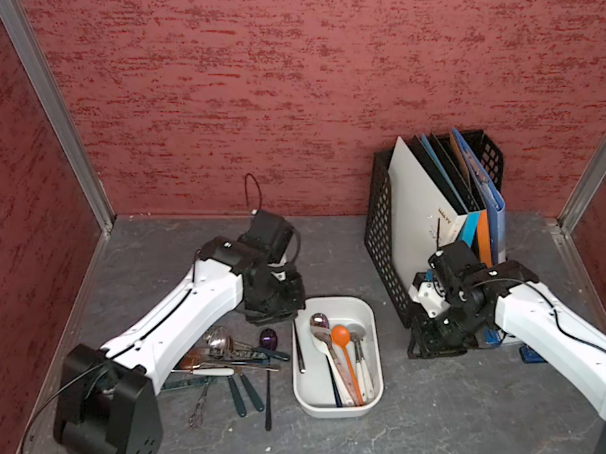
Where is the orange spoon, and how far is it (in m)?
(340, 335), 0.996 m
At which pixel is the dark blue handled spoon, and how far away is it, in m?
(319, 321), 1.014 m
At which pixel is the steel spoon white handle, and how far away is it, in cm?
(356, 331), 101.0 cm
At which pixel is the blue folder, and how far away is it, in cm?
(497, 206), 84.6 cm
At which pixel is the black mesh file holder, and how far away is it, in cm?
(490, 147), 101.7 cm
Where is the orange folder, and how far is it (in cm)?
(484, 227), 87.4 cm
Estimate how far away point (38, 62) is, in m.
0.92
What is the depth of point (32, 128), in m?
0.96
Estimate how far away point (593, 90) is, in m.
0.99
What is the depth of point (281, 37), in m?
0.90
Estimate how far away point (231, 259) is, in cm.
61.0
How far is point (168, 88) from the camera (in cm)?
99.3
